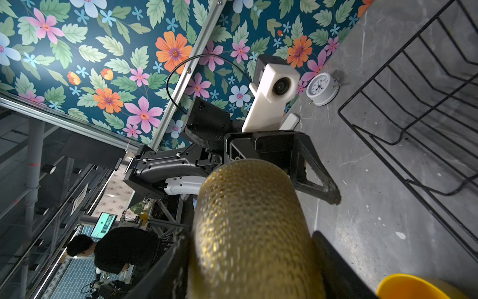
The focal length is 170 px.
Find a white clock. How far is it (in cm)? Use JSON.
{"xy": [322, 88], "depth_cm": 50.3}
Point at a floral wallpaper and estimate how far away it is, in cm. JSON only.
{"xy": [90, 56], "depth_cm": 53.2}
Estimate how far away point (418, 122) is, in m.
0.317
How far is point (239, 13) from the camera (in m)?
0.540
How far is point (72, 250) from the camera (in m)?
2.029
